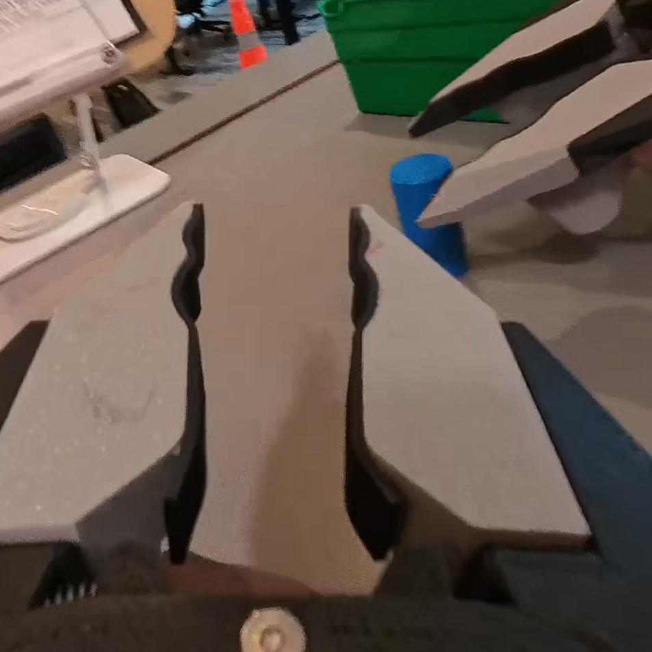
Is the white stand at 48,227 farther from the camera than pixel 389,425?
a: No b: Yes
Answer:
b
Which is more close to camera, the blue cylinder block at 419,191 or the green bin at 475,28?
a: the green bin b: the blue cylinder block
Answer:
b
Say how much deeper pixel 46,191 sits than pixel 456,560.
a: 491 mm b: 1041 mm
Answer:
a
how far apart the blue cylinder block at 419,191 and the green bin at 475,28
a: 72 mm b: 294 mm c: 184 mm d: 115 mm
Answer:
c
What's the length of the vector from the white stand at 48,227 to pixel 59,447?
a: 1248 mm b: 467 mm c: 2042 mm d: 763 mm
Answer:
b
how far away is pixel 553,115 from pixel 406,213
a: 22 mm b: 34 mm c: 81 mm d: 52 mm
Answer:
c
